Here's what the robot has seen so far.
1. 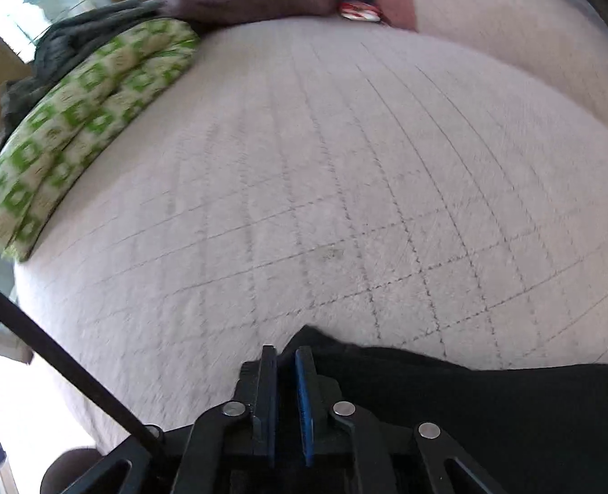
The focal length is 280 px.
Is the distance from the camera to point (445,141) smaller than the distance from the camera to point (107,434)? no
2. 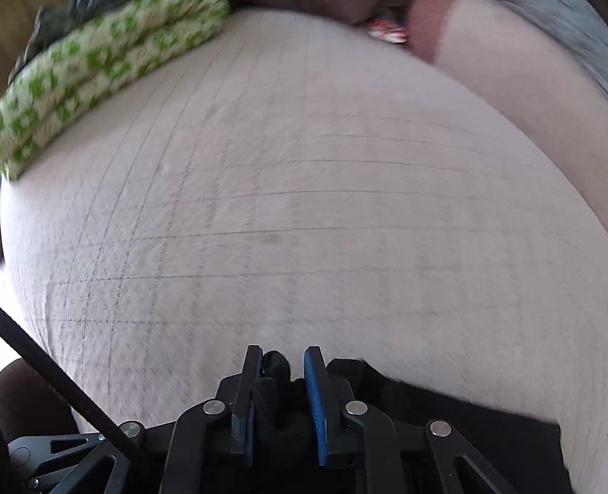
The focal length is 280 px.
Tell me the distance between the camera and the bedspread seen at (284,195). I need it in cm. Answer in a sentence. Relative to the camera, the bedspread seen at (284,195) sits at a depth of 22.5 centimeters.
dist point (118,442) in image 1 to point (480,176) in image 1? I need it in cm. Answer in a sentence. Point (480,176) in image 1 lies at a distance from point (118,442) in image 1 of about 32.7 centimeters.
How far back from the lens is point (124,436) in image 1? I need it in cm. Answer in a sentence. Along the camera's viewing axis, point (124,436) in image 1 is 12.7 centimeters out.
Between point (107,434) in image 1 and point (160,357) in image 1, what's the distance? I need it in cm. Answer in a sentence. The distance separating point (107,434) in image 1 and point (160,357) in image 1 is roughly 8.6 centimeters.
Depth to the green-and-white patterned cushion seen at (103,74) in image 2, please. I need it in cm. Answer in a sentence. The z-distance from the camera to the green-and-white patterned cushion seen at (103,74) in image 2 is 28.2 centimeters.
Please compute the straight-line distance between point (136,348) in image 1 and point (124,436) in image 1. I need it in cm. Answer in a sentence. Measured in 3D, the distance from point (136,348) in image 1 to point (124,436) in image 1 is 6.7 centimeters.
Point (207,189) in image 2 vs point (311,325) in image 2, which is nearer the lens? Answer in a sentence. Between point (207,189) in image 2 and point (311,325) in image 2, the one more in the foreground is point (311,325) in image 2.
